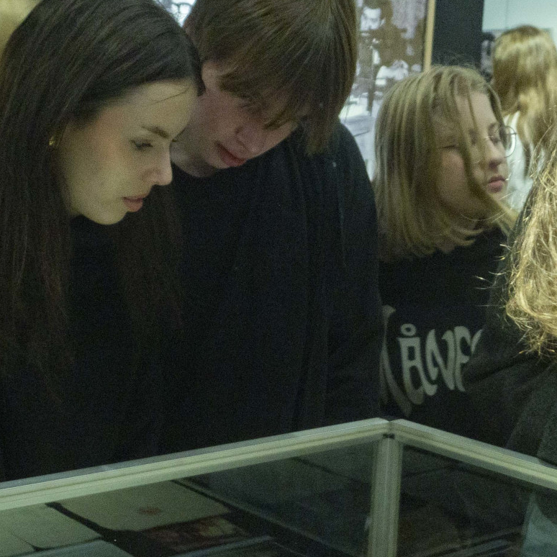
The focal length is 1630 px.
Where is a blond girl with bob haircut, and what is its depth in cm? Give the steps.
Position in the image: (437, 237)
Endpoints: (427, 424), (446, 66)
Size in pixels = √((446 - 427)² + (424 - 66)²) = 359 px
Actual size ≈ 68.2 cm
Distance from the camera = focal length · actual size / size in pixels = 1630 · 68.2 / 359 = 309.7 cm
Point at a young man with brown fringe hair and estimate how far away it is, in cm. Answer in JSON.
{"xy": [273, 211], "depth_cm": 258.0}
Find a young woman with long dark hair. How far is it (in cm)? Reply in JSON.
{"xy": [34, 265], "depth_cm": 222.5}
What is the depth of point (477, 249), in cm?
309.6
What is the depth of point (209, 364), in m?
2.510
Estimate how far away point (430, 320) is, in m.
3.033
